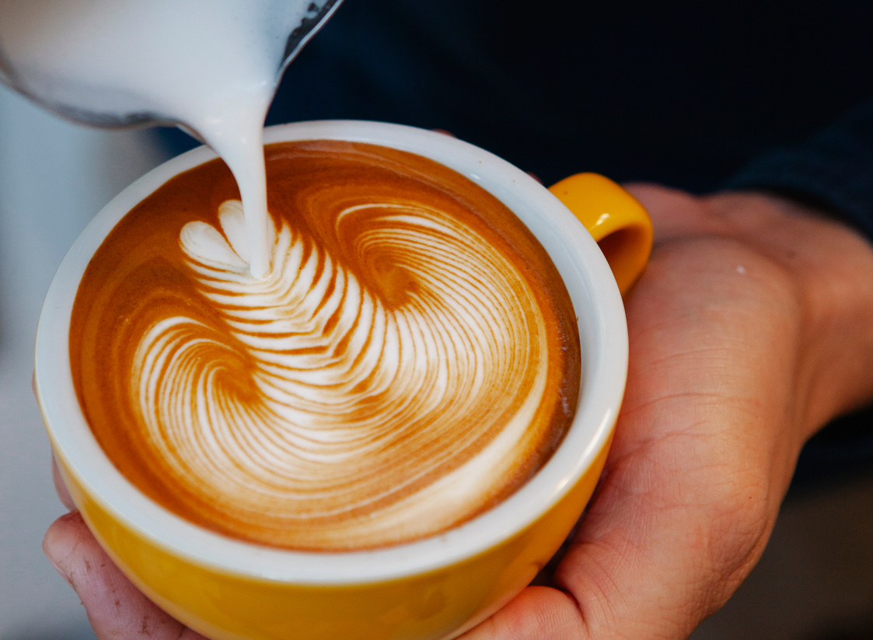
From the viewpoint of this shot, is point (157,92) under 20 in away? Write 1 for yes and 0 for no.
1
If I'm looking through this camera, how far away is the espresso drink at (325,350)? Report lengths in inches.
7.7 in.
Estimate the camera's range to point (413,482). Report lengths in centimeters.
17.7 cm.
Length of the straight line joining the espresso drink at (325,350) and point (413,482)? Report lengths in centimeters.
3.4 cm.
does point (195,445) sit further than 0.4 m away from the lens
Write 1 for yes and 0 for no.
0
